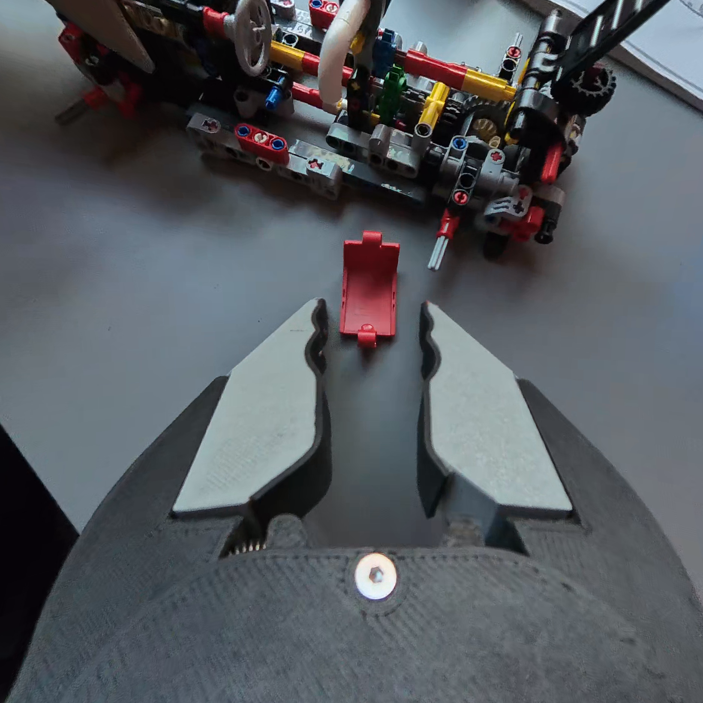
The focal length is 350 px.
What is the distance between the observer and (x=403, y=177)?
0.152 m

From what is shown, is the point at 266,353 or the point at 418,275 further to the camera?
the point at 418,275

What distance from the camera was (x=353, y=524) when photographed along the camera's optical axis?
137 millimetres

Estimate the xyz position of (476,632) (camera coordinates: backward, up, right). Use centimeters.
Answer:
(-4.5, -3.6, 1.6)

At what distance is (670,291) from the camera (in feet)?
0.500

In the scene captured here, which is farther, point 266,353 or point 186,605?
point 266,353

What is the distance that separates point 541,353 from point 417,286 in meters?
0.063

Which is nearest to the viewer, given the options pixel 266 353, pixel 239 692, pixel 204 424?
pixel 239 692

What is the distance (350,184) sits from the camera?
0.524 ft

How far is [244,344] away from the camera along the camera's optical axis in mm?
152

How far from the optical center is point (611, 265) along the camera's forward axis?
0.155 m

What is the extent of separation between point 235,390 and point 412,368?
8.0cm

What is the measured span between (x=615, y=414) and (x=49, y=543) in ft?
1.029

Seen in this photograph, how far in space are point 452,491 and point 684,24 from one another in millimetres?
293

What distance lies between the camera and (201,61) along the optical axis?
14.2cm

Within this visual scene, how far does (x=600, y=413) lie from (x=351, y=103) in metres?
0.172

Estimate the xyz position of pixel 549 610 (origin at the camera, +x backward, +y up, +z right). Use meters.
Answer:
(-0.046, -0.035, 0.027)

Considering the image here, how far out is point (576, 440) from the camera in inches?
2.91

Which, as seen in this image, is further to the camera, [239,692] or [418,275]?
[418,275]

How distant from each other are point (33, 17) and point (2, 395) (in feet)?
0.643

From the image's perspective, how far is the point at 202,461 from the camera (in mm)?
74

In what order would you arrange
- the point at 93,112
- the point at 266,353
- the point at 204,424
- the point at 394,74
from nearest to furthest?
the point at 204,424, the point at 266,353, the point at 394,74, the point at 93,112

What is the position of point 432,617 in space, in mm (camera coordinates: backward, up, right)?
(-46, -35, 11)
